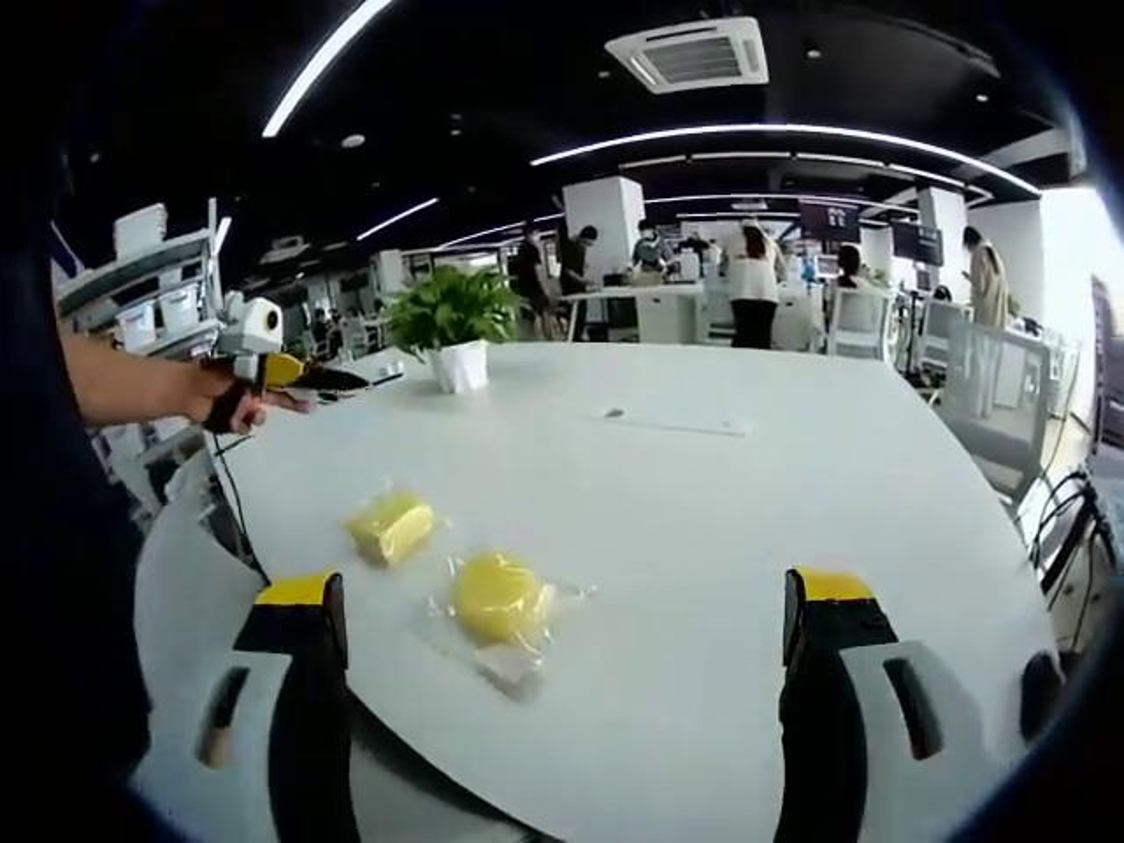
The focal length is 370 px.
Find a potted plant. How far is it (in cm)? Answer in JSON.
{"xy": [446, 320], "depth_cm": 79.4}
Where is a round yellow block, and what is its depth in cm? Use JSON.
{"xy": [497, 596], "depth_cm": 27.5}
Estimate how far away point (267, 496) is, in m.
0.52
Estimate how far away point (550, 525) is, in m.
0.41
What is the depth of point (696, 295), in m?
3.07
